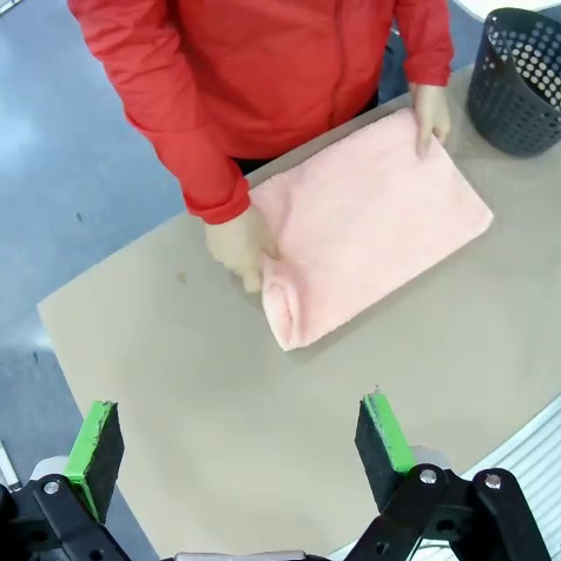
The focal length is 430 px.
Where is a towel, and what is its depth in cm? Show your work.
Location: (373, 224)
Opposite edges: (307, 158), (393, 291)
Span in the image = sqrt((393 - 307)^2 + (291 - 158)^2) = 158 px
Actual span ≈ 25.7 cm
Distance from the camera = focal length * actual span / span in the image = 430 * 25.7 / 158 = 69.9 cm
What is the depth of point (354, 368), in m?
0.626
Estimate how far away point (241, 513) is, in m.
0.596
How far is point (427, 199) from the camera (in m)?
0.660
